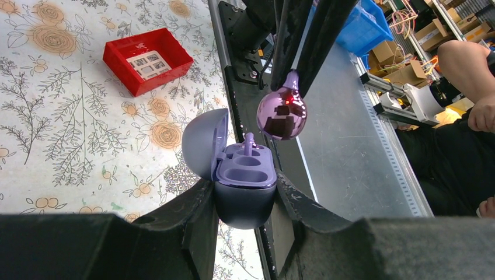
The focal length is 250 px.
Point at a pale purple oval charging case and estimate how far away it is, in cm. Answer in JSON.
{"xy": [243, 174], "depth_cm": 11.0}
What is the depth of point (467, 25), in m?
2.941
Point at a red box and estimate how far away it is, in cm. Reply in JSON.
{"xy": [157, 40], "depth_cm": 36.8}
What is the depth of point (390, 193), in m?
0.593
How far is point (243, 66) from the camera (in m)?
0.467
